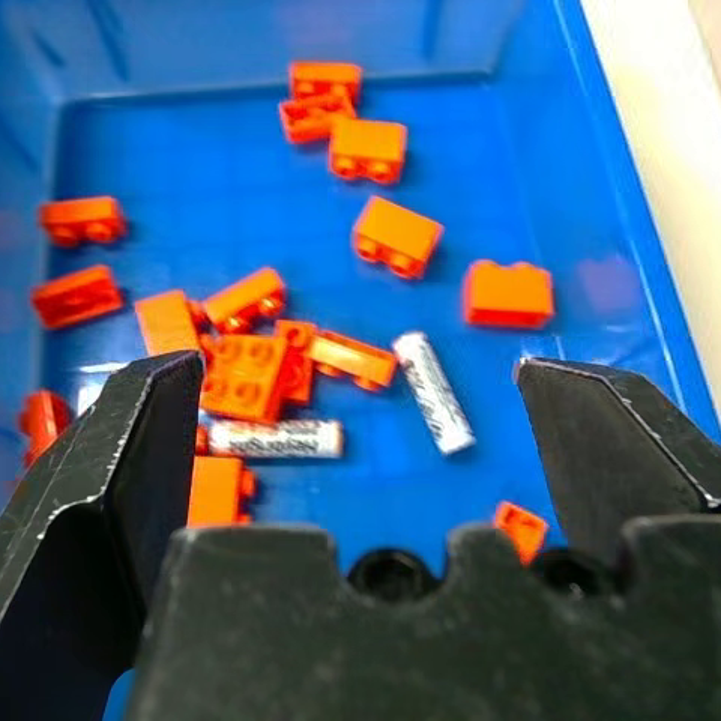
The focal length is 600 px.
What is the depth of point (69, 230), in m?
0.245
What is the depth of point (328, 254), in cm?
25.6
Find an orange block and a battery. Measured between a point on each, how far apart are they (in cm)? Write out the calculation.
Orange block: pixel (512, 296), depth ≈ 22.9 cm
Battery: pixel (442, 412), depth ≈ 21.8 cm
Offset in the image plane ≈ 5.3 cm
Depth offset = 22.9 - 21.8 = 1.1 cm
Straight-line distance = √(offset in the image plane² + depth offset²) = √(5.3² + 1.1²) = 5.4 cm
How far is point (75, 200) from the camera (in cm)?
24.7
